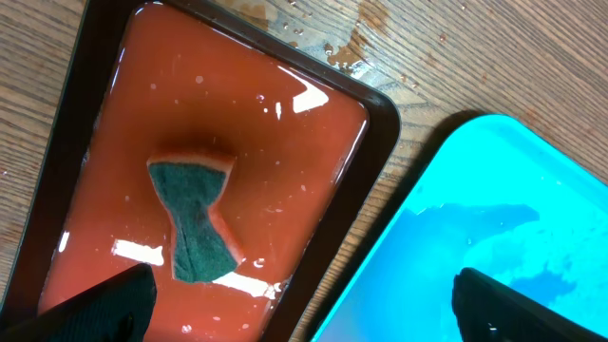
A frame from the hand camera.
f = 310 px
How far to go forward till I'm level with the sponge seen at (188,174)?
Approximately 4.0 in.
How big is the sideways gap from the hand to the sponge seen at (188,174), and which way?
Left: 2.8 in.
